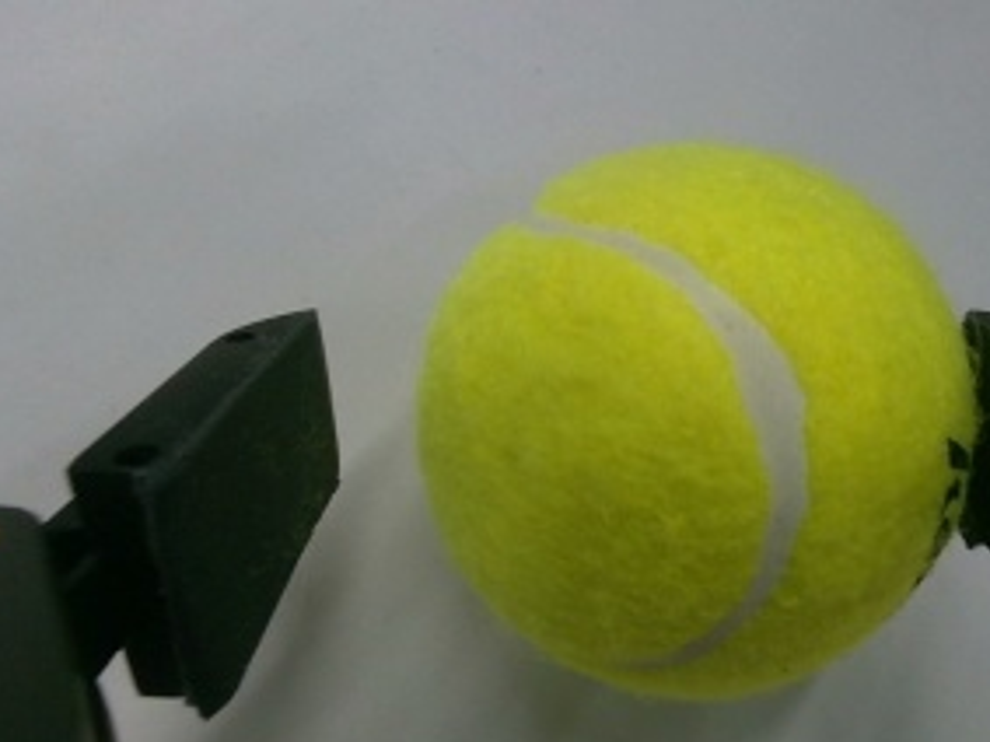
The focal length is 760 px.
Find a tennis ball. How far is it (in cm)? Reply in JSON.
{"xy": [697, 379], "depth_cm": 6.5}
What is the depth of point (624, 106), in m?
0.168
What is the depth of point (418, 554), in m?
0.116
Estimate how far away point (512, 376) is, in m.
0.071
